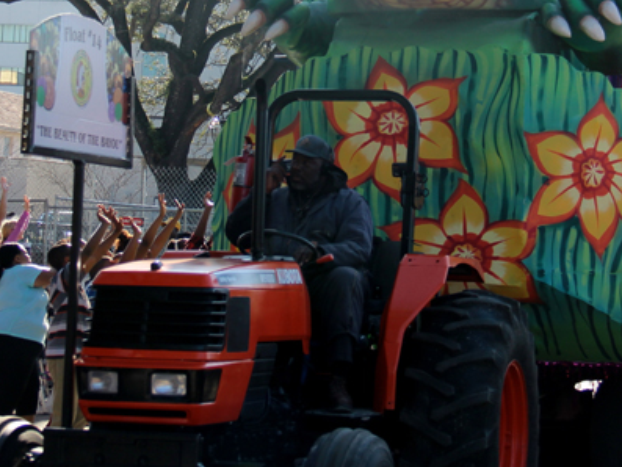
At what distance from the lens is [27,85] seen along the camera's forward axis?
16.3ft

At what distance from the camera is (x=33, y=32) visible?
499cm

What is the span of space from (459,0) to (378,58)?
0.74m

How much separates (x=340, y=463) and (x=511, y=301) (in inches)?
77.8

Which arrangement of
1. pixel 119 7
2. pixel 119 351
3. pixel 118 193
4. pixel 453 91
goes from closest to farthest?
pixel 119 351
pixel 453 91
pixel 119 7
pixel 118 193

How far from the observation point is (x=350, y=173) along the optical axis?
7.25m

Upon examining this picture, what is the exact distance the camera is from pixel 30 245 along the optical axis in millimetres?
17685

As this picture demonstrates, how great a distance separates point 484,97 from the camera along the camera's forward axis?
23.0 feet

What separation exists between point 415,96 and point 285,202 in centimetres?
140

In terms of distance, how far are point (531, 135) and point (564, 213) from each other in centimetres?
47

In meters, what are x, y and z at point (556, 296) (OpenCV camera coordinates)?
(1.36, 0.35, 6.85)

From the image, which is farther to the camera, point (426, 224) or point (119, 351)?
point (426, 224)

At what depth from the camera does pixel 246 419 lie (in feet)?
16.6

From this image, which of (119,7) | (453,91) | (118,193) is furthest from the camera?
(118,193)

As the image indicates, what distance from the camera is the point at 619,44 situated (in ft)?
25.9

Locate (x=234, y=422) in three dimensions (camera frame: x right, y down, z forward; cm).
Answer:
(-31, 75, 503)

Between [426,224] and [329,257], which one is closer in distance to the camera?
[329,257]

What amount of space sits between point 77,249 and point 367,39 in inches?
132

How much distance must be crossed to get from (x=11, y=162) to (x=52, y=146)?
3238 cm

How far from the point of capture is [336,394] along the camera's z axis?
5355 mm

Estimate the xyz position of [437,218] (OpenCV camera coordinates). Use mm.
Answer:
(726, -86, 7081)

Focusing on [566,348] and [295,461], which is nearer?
[295,461]

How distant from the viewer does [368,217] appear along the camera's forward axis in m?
5.97
